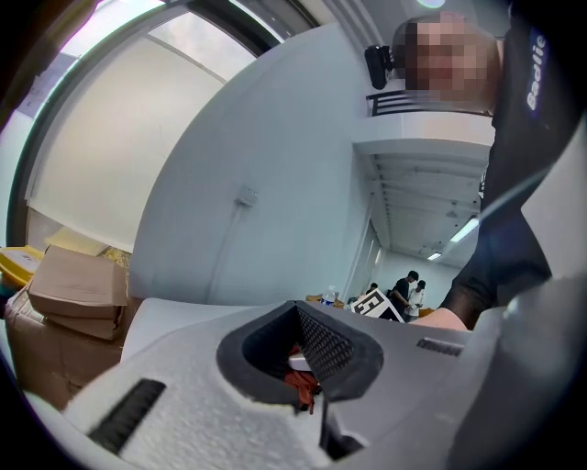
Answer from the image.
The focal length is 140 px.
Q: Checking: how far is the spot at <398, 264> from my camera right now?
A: 372 cm
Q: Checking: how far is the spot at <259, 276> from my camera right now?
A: 75 cm
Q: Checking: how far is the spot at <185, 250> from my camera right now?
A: 46 cm
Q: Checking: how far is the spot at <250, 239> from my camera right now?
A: 67 cm
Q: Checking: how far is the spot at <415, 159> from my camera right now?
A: 125 cm
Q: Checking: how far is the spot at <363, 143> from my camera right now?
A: 118 cm
